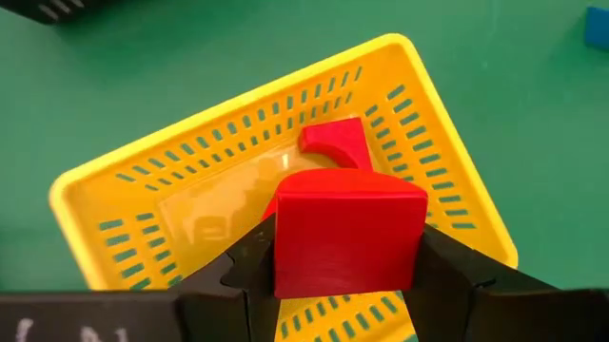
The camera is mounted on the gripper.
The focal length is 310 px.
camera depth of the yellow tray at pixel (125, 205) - 12.8cm
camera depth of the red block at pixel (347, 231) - 7.7cm
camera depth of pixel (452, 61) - 19.0cm
